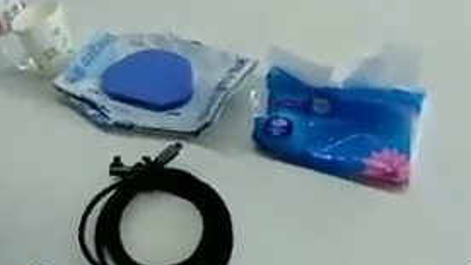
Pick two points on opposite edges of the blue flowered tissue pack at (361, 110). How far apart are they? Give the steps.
Physical span ≈ 13.4 cm
Endpoints: (261, 92), (417, 121)
Apparent span = √((417 − 261)² + (121 − 92)²) = 159 px
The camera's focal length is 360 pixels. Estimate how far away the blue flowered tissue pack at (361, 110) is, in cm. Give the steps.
Depth = focal length × physical span ÷ apparent span = 360 × 13.4 ÷ 159 = 30.3 cm
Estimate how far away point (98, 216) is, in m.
0.281
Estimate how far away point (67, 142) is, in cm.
34.4
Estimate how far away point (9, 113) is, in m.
0.390
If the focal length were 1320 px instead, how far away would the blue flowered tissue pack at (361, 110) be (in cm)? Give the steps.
Depth = focal length × physical span ÷ apparent span = 1320 × 13.4 ÷ 159 = 111.2 cm
